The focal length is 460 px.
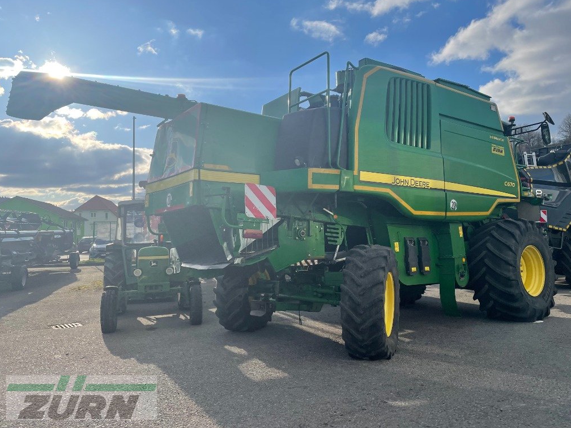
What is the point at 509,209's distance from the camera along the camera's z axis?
8888 millimetres

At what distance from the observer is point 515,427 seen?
3152mm

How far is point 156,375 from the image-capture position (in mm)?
4615

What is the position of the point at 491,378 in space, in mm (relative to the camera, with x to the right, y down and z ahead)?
(1921, 1535, 4254)

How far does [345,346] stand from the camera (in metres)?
5.24

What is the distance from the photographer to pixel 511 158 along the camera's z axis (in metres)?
8.19

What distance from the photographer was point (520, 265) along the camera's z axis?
7.18m

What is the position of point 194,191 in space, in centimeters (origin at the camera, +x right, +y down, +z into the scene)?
(-113, -28, 565)

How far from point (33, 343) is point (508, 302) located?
684 centimetres

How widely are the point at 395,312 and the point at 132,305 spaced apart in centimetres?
695

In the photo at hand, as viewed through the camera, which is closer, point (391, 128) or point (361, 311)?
point (361, 311)

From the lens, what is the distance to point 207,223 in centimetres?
558

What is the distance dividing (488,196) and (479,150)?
0.77 metres

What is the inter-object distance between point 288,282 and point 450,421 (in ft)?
10.4

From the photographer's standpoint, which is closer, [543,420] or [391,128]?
[543,420]

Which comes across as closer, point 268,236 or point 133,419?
point 133,419

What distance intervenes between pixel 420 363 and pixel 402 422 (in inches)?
66.0

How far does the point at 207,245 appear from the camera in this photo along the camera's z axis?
5.78 metres

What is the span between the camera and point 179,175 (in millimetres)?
6087

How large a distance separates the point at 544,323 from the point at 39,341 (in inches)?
288

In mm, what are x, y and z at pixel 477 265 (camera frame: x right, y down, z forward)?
(3021, 807, 7175)

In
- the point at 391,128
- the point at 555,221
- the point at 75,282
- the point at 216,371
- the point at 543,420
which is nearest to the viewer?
the point at 543,420

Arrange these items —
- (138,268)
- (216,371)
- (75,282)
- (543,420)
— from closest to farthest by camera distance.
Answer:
(543,420) → (216,371) → (138,268) → (75,282)
